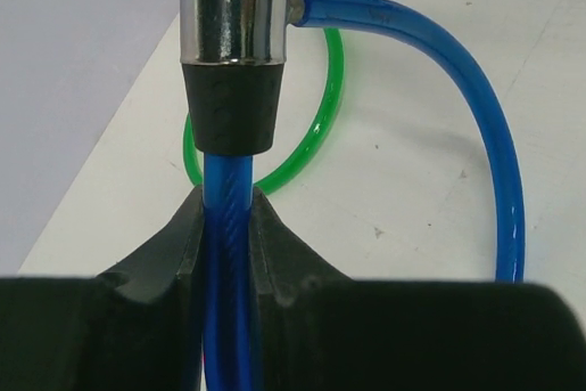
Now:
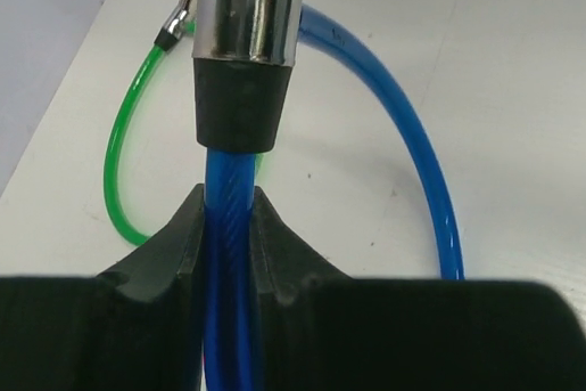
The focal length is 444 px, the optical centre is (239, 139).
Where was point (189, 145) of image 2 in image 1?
hidden
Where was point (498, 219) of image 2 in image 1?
[580, 217]
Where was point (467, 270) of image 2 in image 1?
[530, 267]
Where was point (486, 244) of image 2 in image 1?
[559, 242]
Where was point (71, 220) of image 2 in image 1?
[152, 166]
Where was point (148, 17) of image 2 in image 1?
out of view
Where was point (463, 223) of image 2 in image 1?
[536, 216]
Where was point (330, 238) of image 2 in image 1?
[386, 213]
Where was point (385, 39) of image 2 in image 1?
[483, 8]
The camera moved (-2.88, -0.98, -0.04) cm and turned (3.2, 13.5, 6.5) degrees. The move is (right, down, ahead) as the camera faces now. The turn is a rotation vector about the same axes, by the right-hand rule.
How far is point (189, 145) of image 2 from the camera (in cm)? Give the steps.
In image 1: hidden, so can't triangulate
Depth ≈ 40.1 cm
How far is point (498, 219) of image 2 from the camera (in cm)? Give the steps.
In image 1: (580, 217)
Lens distortion: too large to triangulate
Depth ≈ 24.4 cm
